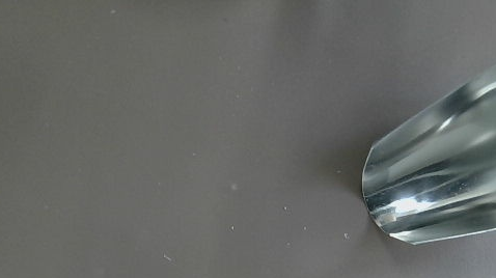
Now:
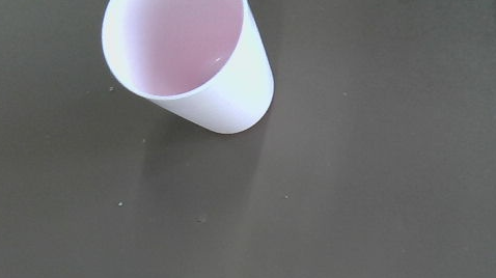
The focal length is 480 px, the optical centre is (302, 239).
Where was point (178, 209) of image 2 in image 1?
out of view
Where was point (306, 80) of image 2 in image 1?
out of view
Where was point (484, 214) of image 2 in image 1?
[61, 96]
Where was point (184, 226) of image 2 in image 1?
out of view
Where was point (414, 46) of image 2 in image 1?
out of view
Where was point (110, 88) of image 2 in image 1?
out of view
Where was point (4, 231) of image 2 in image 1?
out of view
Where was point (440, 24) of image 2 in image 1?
out of view
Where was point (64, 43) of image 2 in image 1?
out of view
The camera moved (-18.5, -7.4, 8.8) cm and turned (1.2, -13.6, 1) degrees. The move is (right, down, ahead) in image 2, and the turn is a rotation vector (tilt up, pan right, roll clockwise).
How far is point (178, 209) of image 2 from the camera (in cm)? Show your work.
In image 1: out of view, so can't triangulate
Depth ≈ 30.9 cm
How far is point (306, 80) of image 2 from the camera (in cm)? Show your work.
In image 1: out of view, so can't triangulate
Depth ≈ 30.1 cm
